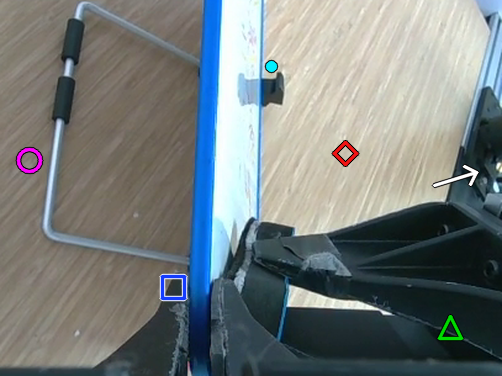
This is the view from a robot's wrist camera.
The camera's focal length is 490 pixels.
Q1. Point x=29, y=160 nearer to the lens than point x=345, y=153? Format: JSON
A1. {"result": true}

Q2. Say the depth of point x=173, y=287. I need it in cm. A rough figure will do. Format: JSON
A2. {"result_cm": 13}

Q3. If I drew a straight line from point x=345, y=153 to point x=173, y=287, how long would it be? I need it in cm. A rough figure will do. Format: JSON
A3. {"result_cm": 38}

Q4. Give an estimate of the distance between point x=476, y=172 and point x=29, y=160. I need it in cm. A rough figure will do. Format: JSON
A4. {"result_cm": 60}

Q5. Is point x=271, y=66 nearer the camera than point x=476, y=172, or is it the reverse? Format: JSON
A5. {"result": "point x=271, y=66"}

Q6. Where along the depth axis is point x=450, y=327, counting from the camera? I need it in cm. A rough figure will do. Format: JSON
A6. {"result_cm": 14}

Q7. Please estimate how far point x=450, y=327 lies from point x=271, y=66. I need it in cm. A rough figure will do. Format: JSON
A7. {"result_cm": 33}

